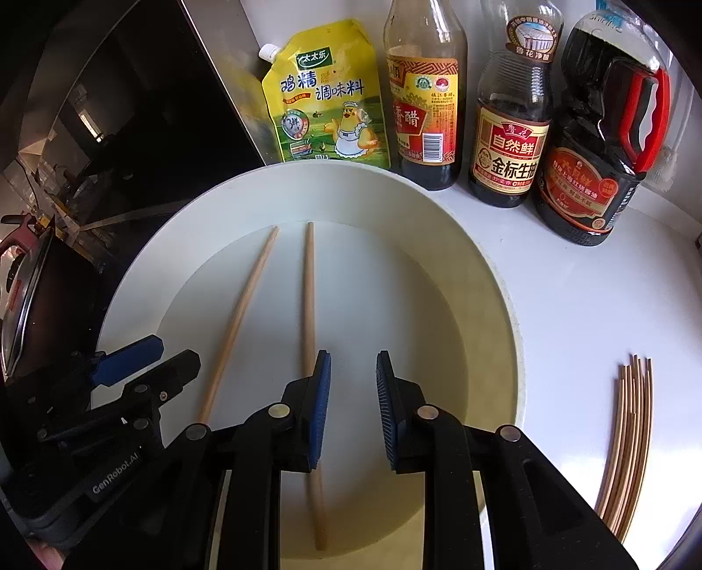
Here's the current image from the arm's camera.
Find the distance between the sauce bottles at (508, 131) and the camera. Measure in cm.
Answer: 15.0 centimeters
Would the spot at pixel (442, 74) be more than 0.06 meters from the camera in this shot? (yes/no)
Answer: yes
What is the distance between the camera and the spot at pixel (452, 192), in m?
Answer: 0.242 meters
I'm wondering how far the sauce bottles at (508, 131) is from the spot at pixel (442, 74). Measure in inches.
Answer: 2.6 inches
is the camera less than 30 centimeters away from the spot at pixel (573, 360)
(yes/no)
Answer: yes
